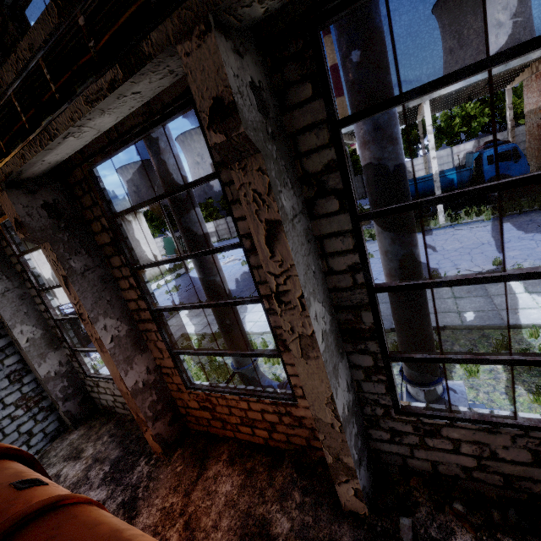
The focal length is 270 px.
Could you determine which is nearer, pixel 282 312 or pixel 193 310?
pixel 282 312

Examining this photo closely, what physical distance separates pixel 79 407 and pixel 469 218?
72.3ft

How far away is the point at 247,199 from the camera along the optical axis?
287 centimetres

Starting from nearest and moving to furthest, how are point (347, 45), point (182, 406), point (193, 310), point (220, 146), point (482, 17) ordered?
point (220, 146) → point (347, 45) → point (182, 406) → point (193, 310) → point (482, 17)

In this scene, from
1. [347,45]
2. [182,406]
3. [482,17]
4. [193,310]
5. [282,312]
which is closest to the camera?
[282,312]

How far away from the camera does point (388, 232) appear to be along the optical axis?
13.4 ft

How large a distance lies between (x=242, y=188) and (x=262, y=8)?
149cm

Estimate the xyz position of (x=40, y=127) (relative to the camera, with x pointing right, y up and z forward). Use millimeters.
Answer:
(-3029, 1891, 3570)

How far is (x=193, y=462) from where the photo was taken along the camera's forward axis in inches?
236

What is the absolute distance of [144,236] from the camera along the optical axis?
3191 centimetres

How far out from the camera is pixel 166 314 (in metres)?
18.1

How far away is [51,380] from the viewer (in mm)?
8117

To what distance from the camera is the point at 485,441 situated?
11.9 feet

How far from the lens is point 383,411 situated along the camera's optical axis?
4.15 m

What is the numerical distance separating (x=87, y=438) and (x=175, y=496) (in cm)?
428

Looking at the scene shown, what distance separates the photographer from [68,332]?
328 inches

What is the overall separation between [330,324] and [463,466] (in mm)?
2912

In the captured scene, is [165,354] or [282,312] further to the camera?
[165,354]

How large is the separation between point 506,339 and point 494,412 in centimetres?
416

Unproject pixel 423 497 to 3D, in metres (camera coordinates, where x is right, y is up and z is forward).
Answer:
(2.30, -3.42, 4.07)

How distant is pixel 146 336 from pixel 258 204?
484cm

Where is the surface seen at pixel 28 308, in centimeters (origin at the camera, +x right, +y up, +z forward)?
(-706, -110, 789)

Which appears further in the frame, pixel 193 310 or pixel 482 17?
pixel 482 17
